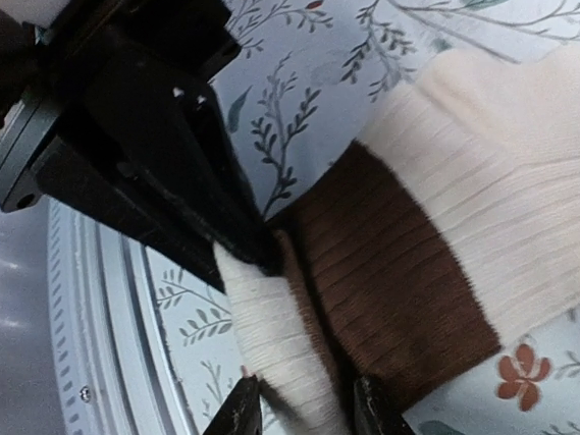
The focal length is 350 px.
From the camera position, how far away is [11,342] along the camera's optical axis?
26.8 centimetres

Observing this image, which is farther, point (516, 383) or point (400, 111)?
point (400, 111)

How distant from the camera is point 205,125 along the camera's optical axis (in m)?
0.120

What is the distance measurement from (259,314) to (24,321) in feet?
0.968

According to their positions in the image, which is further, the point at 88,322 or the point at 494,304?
the point at 88,322

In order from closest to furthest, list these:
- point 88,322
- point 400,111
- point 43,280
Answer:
point 400,111 < point 88,322 < point 43,280

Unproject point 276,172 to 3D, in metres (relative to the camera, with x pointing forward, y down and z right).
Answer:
(0.145, -0.019, -0.006)

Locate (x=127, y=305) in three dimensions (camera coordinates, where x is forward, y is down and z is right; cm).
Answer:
(17.2, 4.8, -8.9)

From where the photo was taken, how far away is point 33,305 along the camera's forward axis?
0.248 meters

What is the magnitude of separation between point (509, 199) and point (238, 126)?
0.417 feet

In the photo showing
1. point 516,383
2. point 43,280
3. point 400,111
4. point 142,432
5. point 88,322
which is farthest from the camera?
point 43,280

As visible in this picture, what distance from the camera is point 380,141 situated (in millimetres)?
118

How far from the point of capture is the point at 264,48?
0.594 feet

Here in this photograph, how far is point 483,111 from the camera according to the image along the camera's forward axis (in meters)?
0.101

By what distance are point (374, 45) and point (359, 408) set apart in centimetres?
14.3

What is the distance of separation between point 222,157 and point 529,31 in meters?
0.132

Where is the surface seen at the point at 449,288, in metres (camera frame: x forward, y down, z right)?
(0.091, 0.021, 0.046)

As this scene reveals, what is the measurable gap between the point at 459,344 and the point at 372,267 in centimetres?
3.6

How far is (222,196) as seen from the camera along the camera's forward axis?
9.6cm

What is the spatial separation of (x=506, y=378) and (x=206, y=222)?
9.7 cm

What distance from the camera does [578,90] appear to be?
8.5cm

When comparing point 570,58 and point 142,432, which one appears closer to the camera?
point 570,58

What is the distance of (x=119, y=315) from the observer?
0.173m
